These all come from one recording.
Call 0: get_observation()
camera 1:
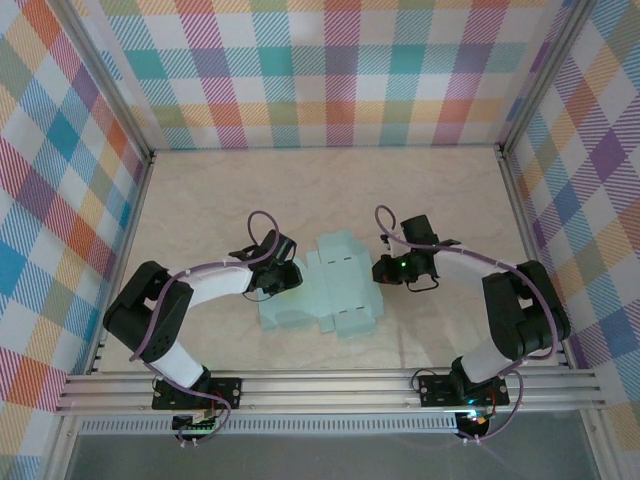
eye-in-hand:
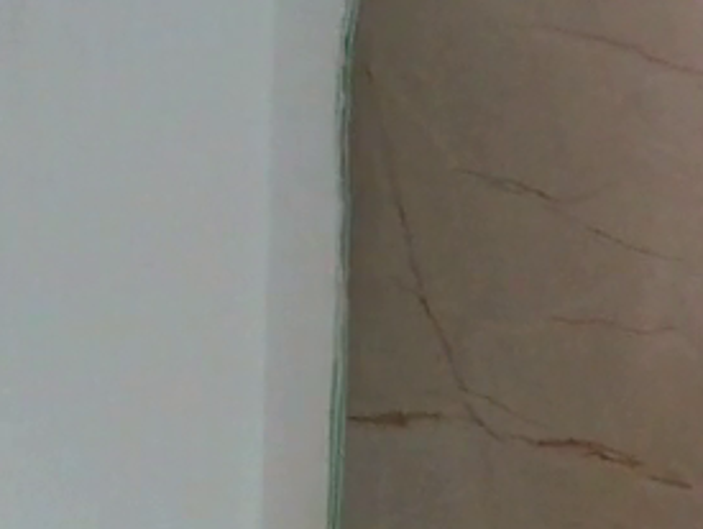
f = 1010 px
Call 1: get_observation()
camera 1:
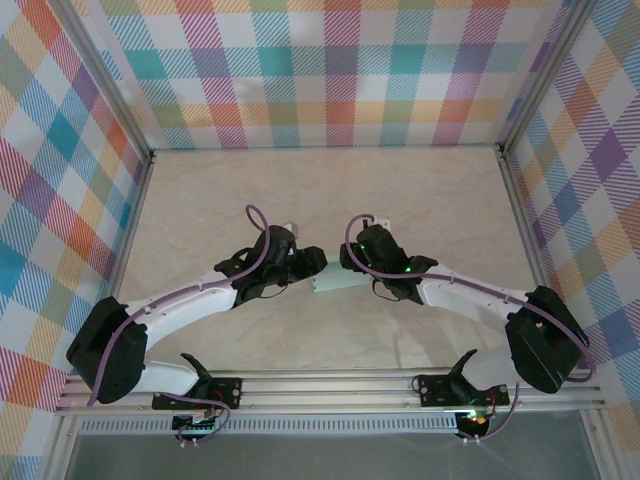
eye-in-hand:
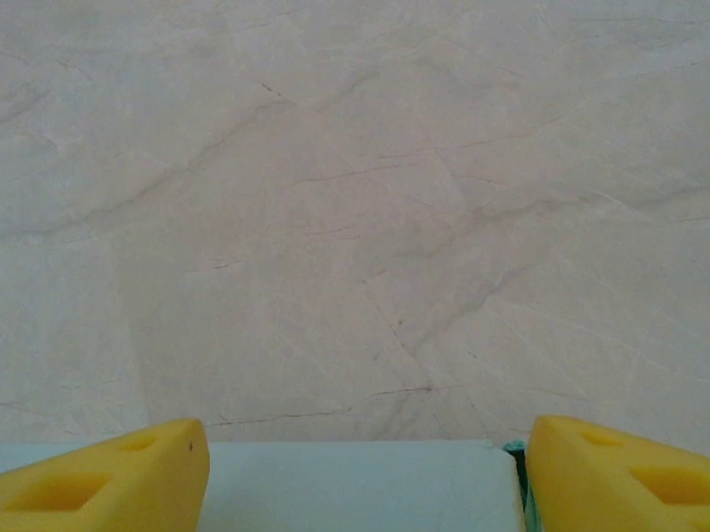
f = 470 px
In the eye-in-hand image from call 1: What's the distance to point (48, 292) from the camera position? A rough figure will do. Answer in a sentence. Measured from the camera, point (48, 292) is 284mm away.
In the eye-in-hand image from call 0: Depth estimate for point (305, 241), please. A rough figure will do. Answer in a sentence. The camera sees point (305, 241) at a depth of 124mm.
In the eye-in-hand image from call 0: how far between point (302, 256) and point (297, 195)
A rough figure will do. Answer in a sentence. Point (302, 256) and point (297, 195) are 8mm apart.
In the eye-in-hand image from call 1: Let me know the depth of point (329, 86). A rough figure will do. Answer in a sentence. Point (329, 86) has a depth from the camera of 271mm.
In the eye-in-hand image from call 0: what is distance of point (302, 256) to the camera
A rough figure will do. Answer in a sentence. Point (302, 256) appears at a camera distance of 125mm.
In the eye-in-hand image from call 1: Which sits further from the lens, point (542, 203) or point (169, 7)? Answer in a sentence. In terms of distance to the camera, between point (169, 7) and point (542, 203) the larger belongs to point (169, 7).
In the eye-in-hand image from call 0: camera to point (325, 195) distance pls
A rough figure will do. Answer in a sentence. The distance from the camera to point (325, 195) comes out to 122mm.
